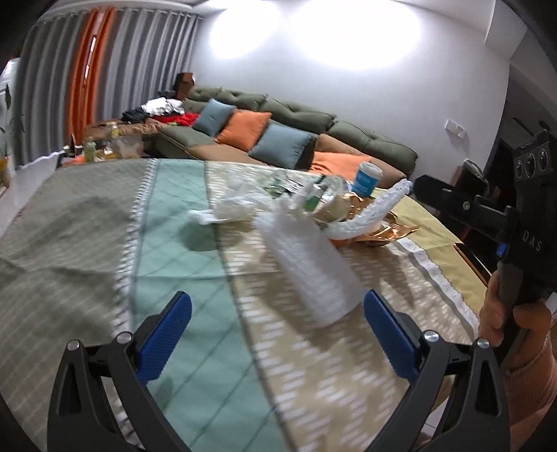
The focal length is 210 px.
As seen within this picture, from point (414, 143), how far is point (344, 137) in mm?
568

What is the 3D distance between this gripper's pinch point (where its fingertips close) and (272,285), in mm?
54

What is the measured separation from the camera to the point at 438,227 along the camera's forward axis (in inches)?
18.61

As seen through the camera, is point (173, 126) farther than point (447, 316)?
Yes

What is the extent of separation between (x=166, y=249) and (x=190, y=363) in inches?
4.31

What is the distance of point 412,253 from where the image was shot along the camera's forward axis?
0.304m

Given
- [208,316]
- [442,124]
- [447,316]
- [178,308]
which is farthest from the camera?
[442,124]

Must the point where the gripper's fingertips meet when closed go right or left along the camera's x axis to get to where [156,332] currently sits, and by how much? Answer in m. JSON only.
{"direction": "left", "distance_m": 0.049}

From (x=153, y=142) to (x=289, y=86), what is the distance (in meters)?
1.518

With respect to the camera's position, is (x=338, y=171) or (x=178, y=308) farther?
(x=338, y=171)

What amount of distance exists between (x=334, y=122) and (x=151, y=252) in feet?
5.671

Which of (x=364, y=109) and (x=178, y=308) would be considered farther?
(x=364, y=109)

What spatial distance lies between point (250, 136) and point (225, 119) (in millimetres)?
459

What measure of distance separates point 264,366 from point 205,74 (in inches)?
140.26

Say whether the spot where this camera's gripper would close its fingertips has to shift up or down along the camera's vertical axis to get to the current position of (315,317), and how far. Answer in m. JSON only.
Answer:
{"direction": "down", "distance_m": 0.035}

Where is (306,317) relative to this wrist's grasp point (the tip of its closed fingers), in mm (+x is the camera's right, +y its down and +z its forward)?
(21, 35, 33)

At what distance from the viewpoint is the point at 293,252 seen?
18.0 cm

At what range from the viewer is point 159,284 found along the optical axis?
144 mm

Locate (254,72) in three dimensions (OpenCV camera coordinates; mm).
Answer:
(-295, -1853, 1970)

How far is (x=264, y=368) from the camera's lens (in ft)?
0.393

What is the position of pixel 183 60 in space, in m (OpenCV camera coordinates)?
(-1.612, -2.872, 2.455)

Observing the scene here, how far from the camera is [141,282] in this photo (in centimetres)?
13.8

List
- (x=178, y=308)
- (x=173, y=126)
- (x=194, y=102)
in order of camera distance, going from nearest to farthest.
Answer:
(x=178, y=308) → (x=173, y=126) → (x=194, y=102)

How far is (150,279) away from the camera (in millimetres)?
144

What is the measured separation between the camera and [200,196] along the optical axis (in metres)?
0.269

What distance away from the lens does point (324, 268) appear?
180 mm

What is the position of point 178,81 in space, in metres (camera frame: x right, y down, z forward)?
(-1.620, -2.393, 2.491)
